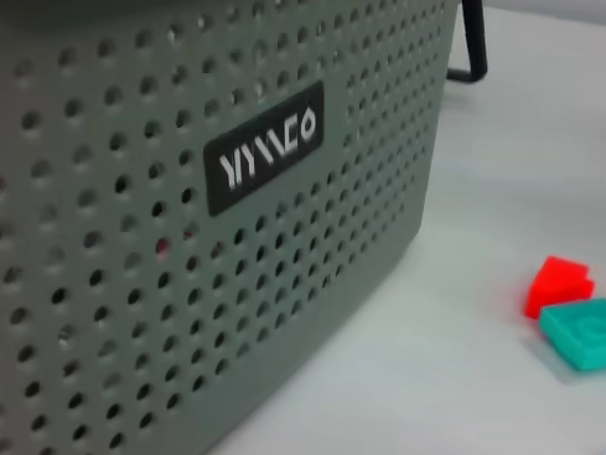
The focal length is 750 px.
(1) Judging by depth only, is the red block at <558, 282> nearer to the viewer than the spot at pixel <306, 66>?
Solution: nope
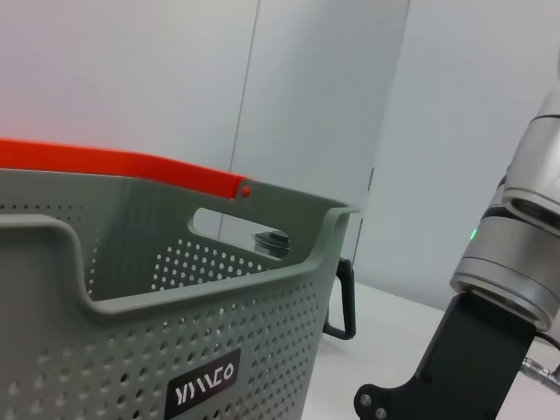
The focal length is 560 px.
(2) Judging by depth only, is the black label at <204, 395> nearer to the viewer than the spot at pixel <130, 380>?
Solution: nope
